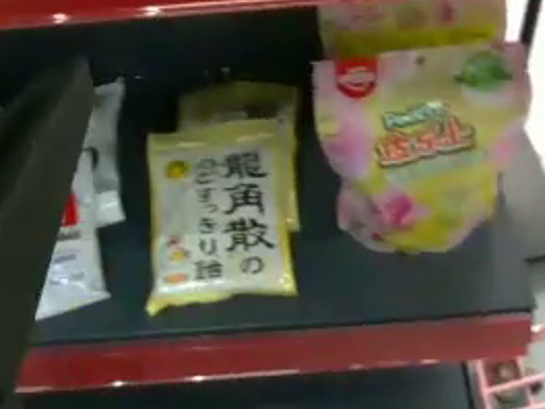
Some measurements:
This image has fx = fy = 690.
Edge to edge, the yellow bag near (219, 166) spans 133 millimetres.
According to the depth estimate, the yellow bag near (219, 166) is 670 millimetres from the camera.
